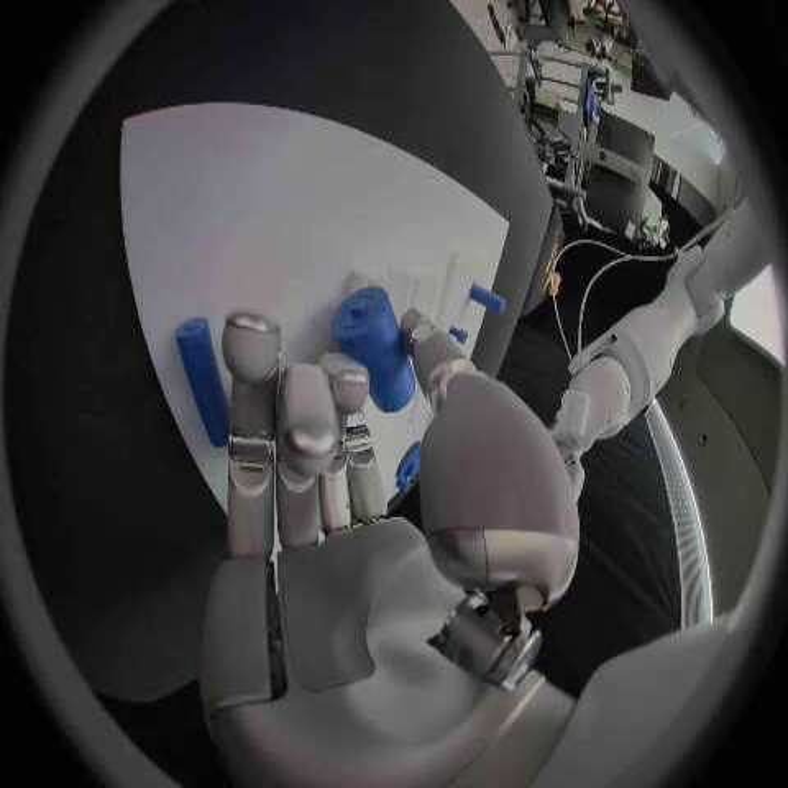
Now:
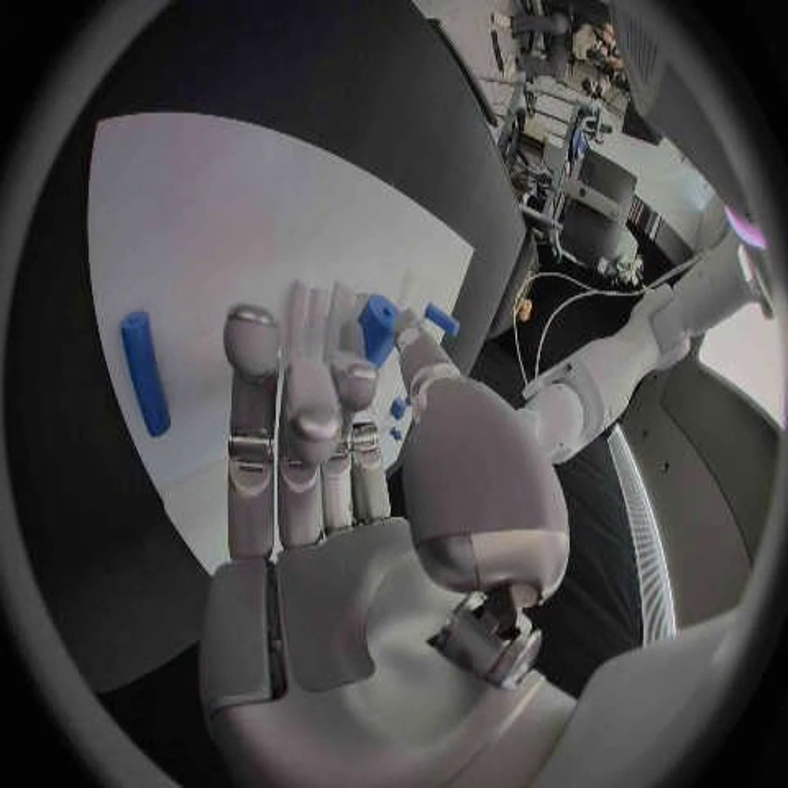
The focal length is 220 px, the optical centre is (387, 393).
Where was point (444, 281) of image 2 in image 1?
[483, 259]
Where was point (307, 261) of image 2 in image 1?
[356, 246]
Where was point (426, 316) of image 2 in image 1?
[470, 296]
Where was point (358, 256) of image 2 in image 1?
[405, 238]
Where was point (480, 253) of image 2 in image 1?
[514, 227]
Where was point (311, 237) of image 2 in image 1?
[358, 219]
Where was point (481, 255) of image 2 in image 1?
[516, 228]
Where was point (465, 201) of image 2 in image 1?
[497, 174]
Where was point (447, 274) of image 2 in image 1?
[486, 252]
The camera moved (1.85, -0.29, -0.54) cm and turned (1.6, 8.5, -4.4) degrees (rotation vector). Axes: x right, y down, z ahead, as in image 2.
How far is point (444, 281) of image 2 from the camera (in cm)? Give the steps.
Match in image 1: (483, 259)
Lens distortion: too large to triangulate
Depth by eye ≈ 25.8 cm
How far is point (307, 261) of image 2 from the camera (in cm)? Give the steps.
Match in image 1: (356, 246)
Lens distortion: too large to triangulate
Depth by eye ≈ 11.9 cm
